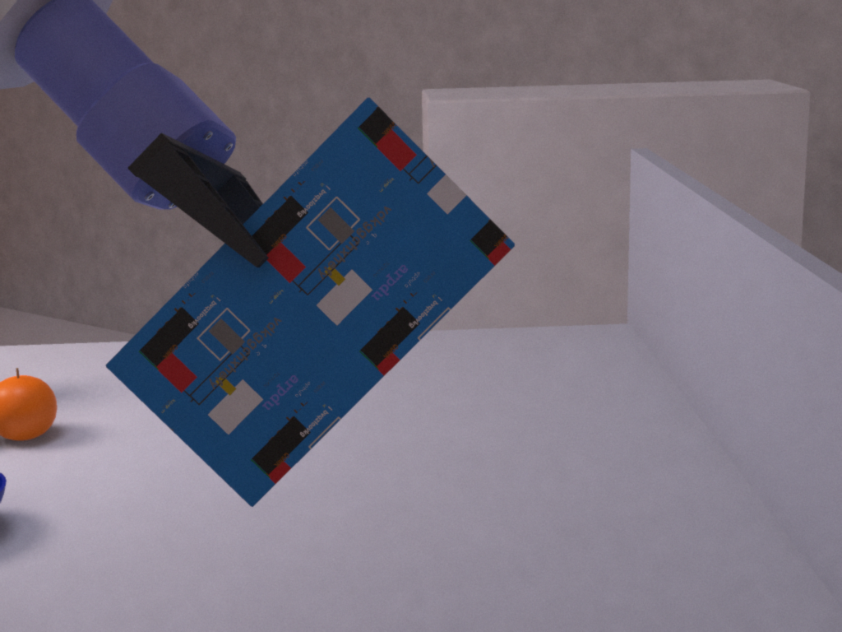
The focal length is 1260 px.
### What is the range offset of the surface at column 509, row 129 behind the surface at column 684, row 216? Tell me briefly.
Roughly 0.65 m farther from the camera.

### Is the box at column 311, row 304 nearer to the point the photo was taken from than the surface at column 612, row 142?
yes

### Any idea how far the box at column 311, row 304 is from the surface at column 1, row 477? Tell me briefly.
Somewhere around 0.61 m.

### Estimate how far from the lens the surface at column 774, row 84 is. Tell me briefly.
Roughly 2.07 m.

